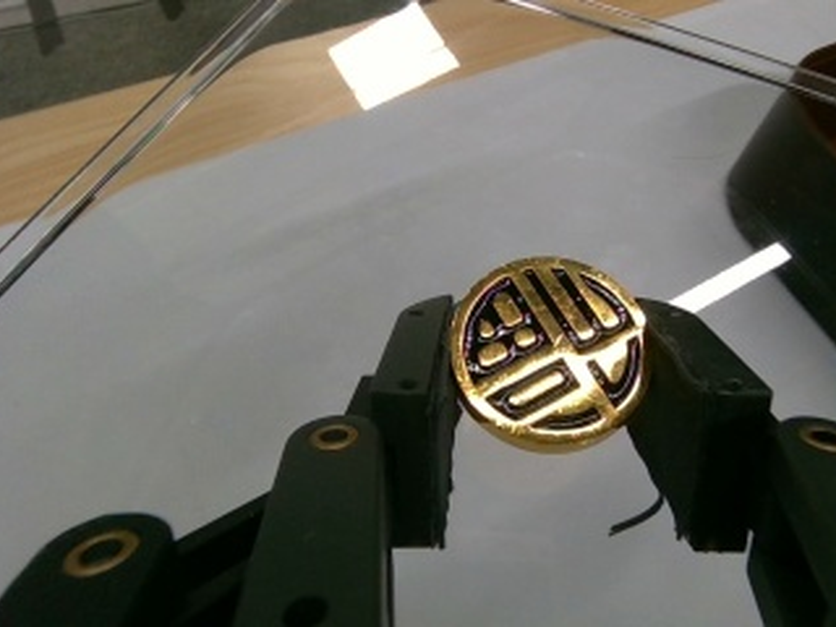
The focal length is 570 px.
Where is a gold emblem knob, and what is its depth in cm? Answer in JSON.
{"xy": [547, 351], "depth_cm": 9.2}
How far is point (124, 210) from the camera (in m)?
0.25
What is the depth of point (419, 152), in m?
0.28
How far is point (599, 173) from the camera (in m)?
0.28
